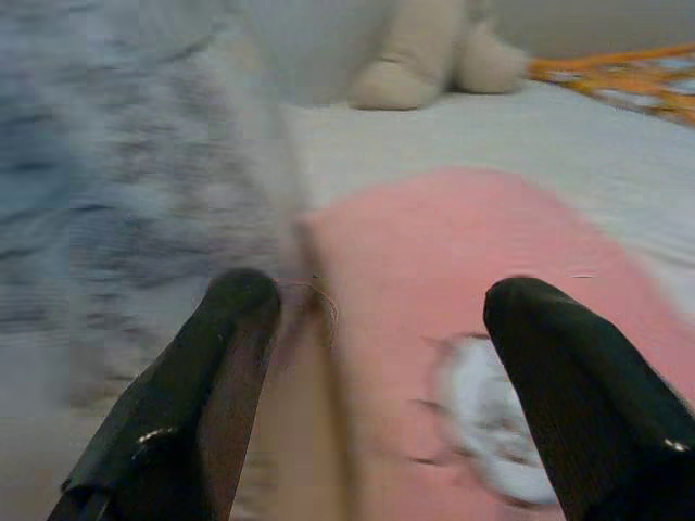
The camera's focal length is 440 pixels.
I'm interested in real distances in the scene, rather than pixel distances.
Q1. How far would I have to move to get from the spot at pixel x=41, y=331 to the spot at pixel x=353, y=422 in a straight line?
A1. It comes to 15.8cm.

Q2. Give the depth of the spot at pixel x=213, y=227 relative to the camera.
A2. Estimated at 26.4cm.

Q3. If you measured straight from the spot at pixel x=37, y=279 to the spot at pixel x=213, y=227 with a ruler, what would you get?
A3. Straight line: 13.0cm.

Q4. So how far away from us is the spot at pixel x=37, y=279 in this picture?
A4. I'd say 13.8cm.

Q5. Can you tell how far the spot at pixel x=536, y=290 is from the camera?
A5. It's roughly 9.2cm from the lens.

